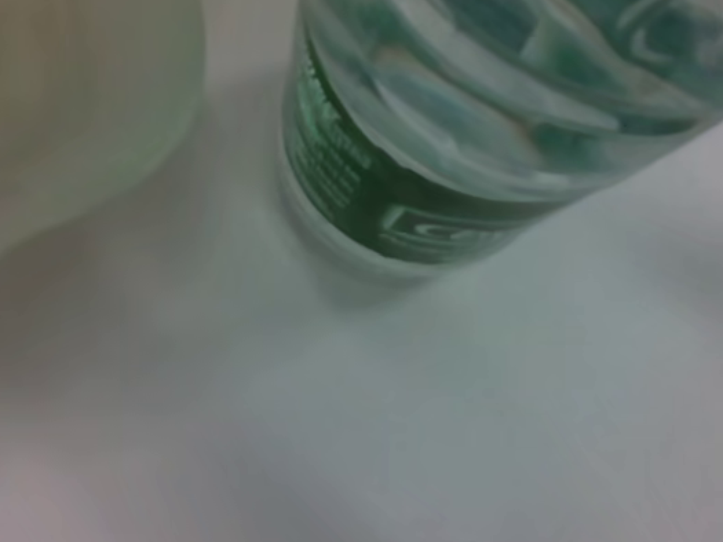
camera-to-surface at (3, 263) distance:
18.5 cm.
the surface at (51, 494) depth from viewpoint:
17.9 cm.
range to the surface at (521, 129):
9.4 cm.
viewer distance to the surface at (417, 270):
17.5 cm.
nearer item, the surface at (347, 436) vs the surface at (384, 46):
The surface at (384, 46).
